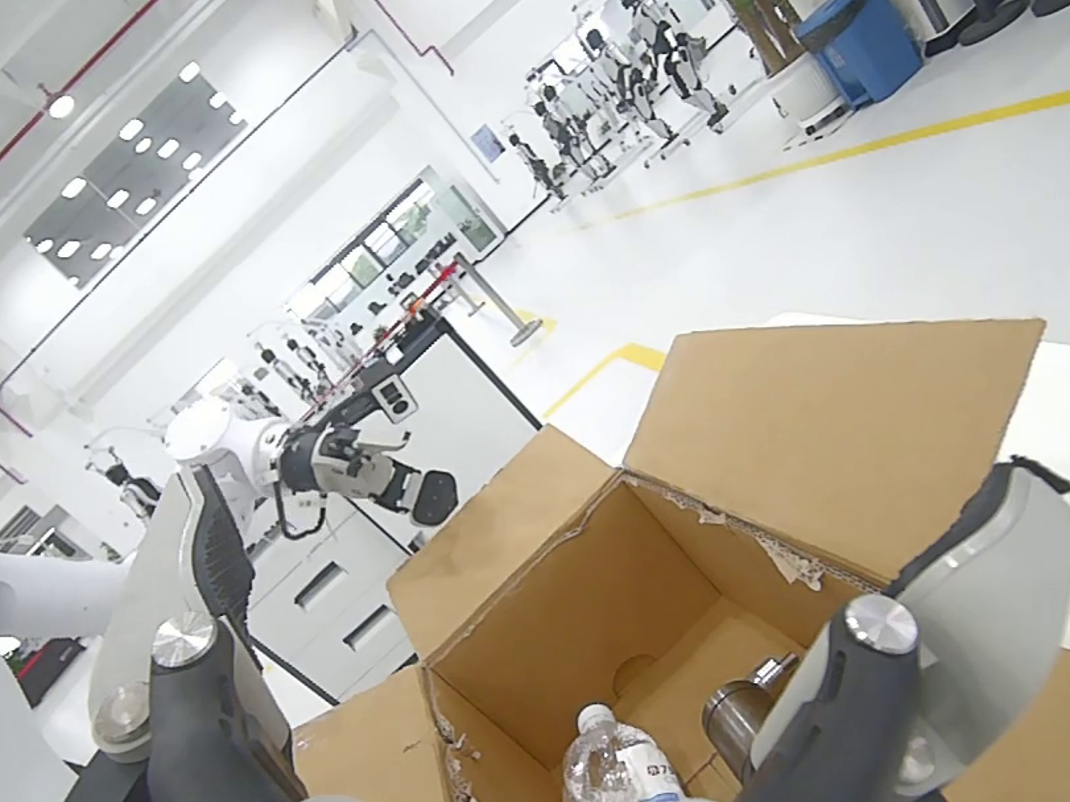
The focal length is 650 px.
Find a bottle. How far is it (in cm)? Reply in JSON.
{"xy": [616, 777], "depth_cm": 43.3}
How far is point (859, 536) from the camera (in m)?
0.29
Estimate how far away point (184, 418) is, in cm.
63.0
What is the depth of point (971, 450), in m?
0.26
